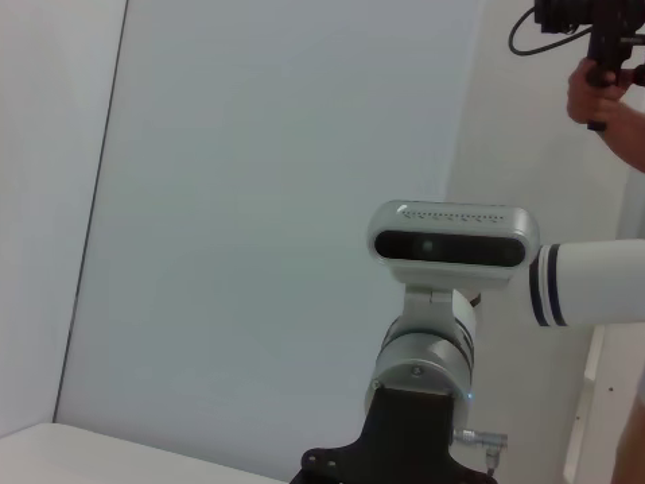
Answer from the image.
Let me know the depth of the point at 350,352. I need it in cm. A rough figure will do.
92
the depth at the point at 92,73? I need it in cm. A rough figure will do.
90
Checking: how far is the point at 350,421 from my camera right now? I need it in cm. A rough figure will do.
92
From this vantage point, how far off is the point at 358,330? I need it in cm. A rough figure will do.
92
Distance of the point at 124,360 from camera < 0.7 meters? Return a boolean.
False
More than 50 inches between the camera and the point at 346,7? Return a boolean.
False
